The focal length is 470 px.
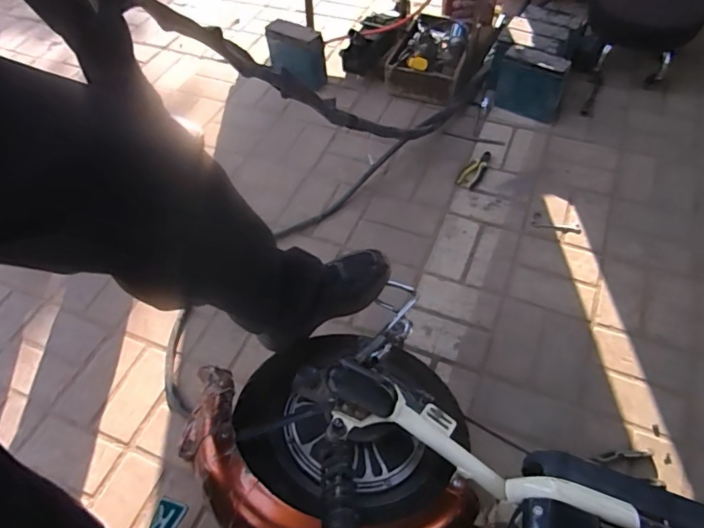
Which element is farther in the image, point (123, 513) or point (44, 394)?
point (44, 394)

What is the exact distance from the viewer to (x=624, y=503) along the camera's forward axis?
1.813ft

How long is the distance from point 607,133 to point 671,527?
1.085 meters

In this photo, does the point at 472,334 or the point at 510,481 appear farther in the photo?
the point at 472,334

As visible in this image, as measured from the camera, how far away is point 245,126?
152.1 cm

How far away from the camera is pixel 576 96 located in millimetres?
1446

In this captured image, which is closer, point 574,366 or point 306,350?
point 306,350

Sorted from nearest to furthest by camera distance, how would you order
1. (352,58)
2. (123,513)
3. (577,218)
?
(123,513), (577,218), (352,58)

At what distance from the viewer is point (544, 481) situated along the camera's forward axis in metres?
0.577

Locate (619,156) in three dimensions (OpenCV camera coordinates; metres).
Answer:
(0.737, -0.295, 1.258)

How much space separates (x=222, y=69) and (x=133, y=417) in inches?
46.74

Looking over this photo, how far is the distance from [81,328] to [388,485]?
0.796 metres

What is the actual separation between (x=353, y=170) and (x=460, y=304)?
49.7cm

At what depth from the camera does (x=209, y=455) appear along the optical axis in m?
0.618

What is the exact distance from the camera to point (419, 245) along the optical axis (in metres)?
1.147

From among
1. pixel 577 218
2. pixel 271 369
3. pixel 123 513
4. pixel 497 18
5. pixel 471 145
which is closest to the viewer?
pixel 271 369

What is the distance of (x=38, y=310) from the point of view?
3.635 feet

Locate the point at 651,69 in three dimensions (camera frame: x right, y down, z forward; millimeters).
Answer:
(897, -582, 1366)

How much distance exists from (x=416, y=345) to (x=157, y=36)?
1.448 metres

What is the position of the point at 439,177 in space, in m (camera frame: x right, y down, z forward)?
(0.235, -0.228, 1.236)

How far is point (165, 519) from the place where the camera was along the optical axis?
532 millimetres

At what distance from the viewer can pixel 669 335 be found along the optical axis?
957 millimetres

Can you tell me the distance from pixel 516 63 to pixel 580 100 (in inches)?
12.11
